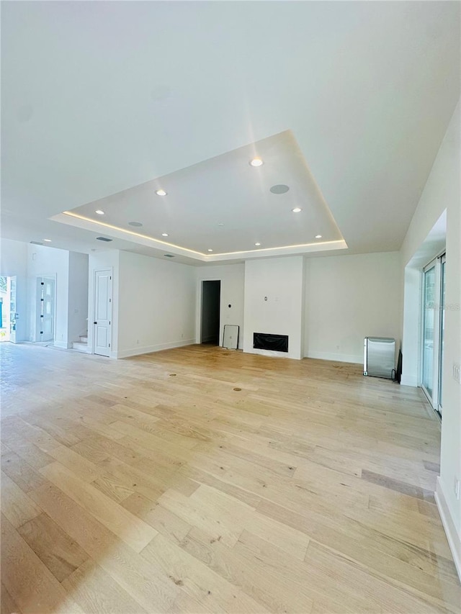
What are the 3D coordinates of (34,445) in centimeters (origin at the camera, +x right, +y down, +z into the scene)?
(-200, 141, 243)

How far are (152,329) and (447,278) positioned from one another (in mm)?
6780

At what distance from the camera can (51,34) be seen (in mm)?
1231

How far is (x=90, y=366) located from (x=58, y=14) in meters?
5.64

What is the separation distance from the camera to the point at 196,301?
8.84 meters

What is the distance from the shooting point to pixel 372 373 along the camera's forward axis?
196 inches

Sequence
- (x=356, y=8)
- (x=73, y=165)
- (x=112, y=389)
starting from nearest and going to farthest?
1. (x=356, y=8)
2. (x=73, y=165)
3. (x=112, y=389)

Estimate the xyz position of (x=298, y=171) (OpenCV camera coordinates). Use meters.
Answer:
(0.76, -1.51, 2.66)

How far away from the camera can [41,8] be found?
3.69ft

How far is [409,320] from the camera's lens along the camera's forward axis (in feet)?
14.1

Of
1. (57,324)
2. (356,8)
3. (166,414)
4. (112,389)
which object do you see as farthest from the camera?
(57,324)

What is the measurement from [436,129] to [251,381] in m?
4.06

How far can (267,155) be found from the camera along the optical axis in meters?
2.37

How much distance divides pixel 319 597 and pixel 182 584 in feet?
2.27

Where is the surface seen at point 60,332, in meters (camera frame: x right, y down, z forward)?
(-5.56, 0.83, 7.81)

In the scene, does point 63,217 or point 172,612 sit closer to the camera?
point 172,612

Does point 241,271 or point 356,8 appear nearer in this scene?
point 356,8

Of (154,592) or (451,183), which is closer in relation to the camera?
(154,592)

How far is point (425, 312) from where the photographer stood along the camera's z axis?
13.6 ft

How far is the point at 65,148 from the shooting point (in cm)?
216

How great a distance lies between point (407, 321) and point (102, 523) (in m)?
5.03

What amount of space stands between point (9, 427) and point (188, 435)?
2.11 m

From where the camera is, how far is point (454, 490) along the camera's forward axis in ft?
4.97
